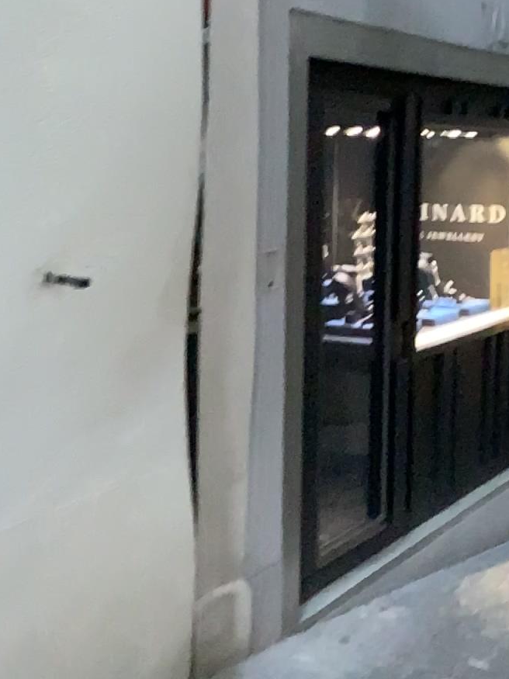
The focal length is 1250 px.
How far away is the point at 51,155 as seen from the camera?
280cm

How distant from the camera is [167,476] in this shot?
3384 mm

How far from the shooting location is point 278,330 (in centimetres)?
432

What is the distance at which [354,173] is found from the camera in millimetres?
4857

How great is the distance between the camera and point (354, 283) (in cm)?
488

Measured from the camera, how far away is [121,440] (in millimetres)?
3166

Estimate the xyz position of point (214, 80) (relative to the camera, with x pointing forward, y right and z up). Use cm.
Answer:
(376, -12, 79)

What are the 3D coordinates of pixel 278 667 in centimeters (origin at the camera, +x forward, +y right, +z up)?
(429, 8, -112)

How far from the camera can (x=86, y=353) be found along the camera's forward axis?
3.00 m

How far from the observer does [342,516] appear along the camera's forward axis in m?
5.02

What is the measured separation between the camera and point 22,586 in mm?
2892

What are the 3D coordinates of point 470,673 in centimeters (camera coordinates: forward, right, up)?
(436, 75, -116)
